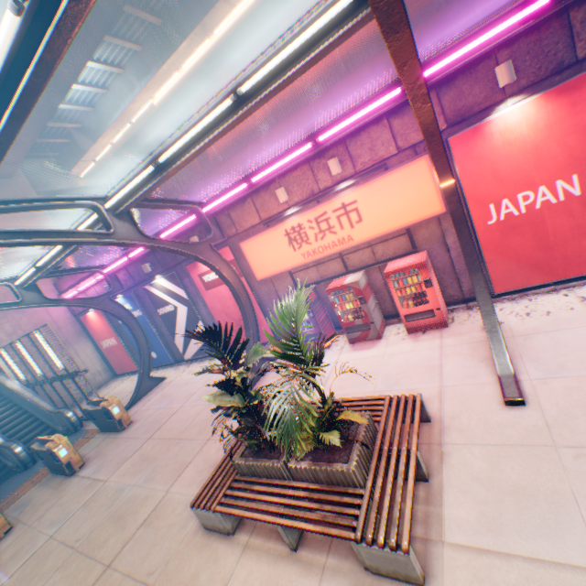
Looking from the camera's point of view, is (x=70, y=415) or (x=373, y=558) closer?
(x=373, y=558)

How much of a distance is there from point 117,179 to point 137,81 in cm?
1078

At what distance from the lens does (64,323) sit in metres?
18.3

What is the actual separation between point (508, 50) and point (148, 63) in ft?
52.7

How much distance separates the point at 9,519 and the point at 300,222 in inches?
502

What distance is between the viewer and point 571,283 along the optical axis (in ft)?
24.0

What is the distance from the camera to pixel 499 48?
6.29 metres

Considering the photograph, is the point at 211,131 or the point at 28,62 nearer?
the point at 28,62

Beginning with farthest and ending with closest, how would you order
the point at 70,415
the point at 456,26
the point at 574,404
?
the point at 70,415, the point at 456,26, the point at 574,404

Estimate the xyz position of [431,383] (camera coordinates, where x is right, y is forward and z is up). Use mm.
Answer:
(3035, 6410, -1973)

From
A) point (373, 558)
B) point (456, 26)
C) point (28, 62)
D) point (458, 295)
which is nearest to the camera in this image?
point (28, 62)

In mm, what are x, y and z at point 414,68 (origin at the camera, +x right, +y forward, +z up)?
(1647, 3977, 3051)

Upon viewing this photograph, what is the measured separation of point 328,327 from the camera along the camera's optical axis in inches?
409

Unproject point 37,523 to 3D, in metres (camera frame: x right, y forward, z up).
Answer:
(-7.04, 8.05, -6.33)

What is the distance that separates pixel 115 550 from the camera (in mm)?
5945

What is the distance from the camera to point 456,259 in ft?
27.3

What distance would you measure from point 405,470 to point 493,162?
7.06 m

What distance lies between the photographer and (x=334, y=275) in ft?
33.0

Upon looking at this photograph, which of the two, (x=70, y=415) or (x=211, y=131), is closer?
(x=211, y=131)

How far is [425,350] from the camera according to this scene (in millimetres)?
7609

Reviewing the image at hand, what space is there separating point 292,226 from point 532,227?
253 inches

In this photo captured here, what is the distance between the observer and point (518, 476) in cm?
404

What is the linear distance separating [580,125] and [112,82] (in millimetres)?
20605
